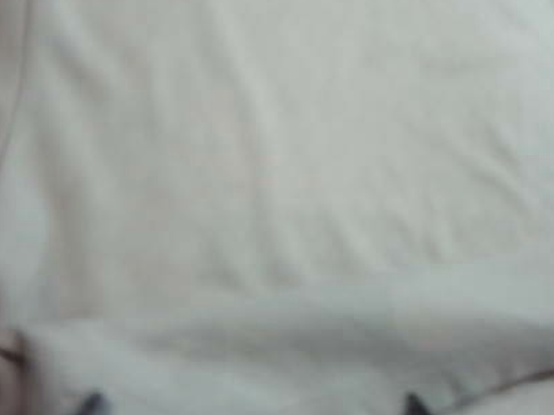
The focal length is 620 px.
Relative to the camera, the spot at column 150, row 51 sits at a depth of 23.4 cm.
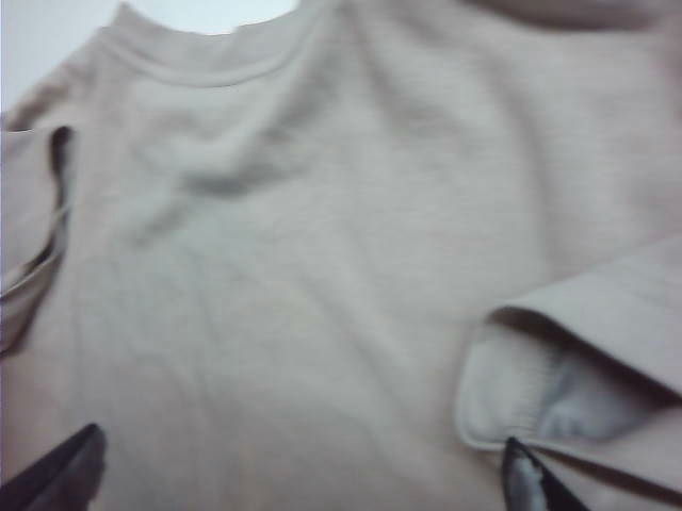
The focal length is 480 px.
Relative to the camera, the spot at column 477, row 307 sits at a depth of 15.8 cm.
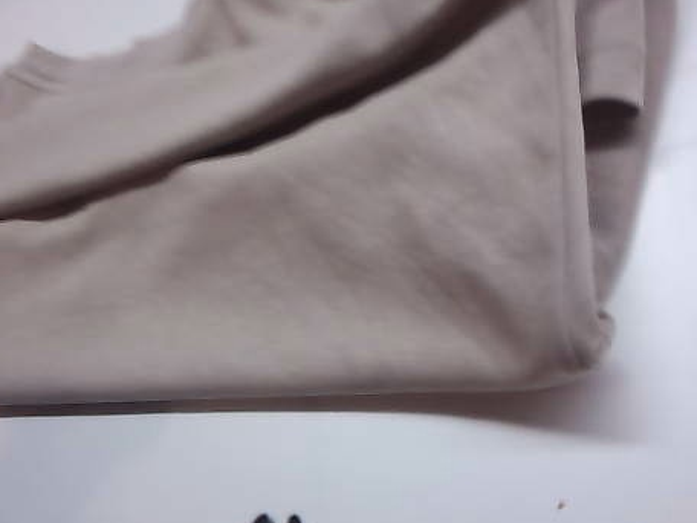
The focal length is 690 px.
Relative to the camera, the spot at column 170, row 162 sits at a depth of 34.3 cm.
